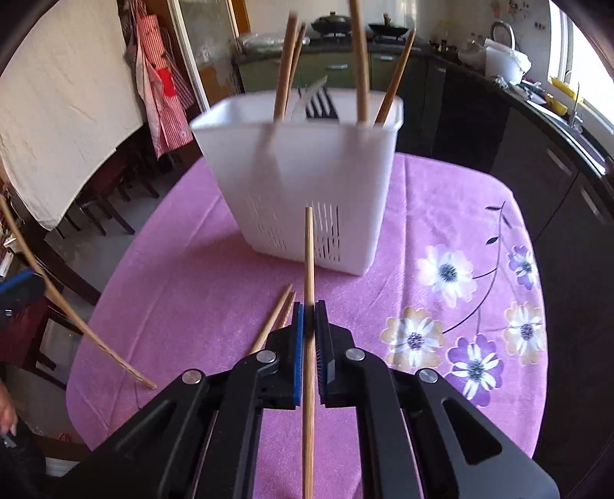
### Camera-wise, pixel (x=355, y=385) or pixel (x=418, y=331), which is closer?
pixel (x=355, y=385)

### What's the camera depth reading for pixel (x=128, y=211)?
161.2 cm

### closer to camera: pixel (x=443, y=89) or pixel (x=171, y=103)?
pixel (x=171, y=103)

